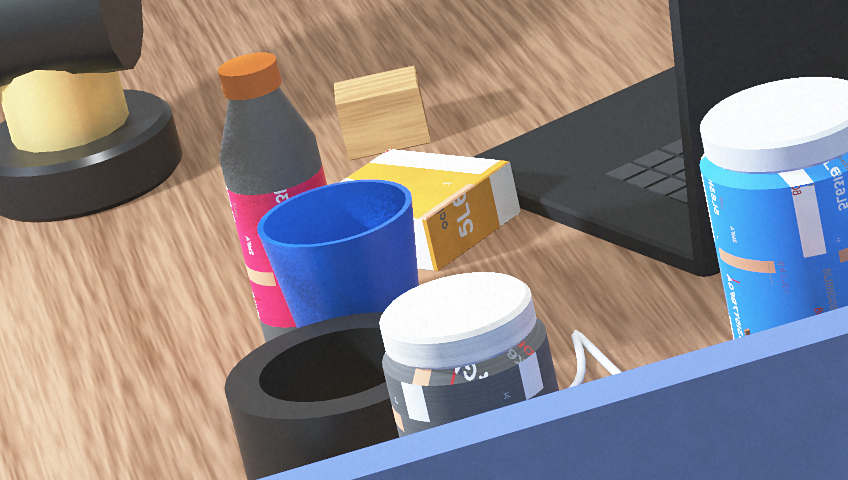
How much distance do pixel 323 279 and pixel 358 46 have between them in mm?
517

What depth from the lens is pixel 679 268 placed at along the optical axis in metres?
1.837

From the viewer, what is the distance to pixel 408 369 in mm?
1502

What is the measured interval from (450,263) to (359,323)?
0.175 metres

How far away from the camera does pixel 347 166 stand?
207.0 cm

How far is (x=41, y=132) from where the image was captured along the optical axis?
2090 mm

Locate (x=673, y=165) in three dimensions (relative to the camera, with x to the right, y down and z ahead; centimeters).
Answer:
(13.3, -4.0, 193.4)

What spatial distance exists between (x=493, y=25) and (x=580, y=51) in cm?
9.2

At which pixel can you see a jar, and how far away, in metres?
(463, 350), 1.486 metres

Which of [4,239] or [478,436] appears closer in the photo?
[478,436]

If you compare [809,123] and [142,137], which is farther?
[142,137]

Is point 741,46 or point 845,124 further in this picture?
point 741,46

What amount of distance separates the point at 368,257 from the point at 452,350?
271 millimetres

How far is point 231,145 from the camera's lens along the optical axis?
181.2 cm

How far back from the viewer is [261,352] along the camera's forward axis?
5.697ft

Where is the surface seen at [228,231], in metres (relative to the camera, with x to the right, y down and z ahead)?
(-0.109, -0.005, 2.017)

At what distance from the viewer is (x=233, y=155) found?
5.942 feet

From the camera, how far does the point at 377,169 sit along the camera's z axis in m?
1.969
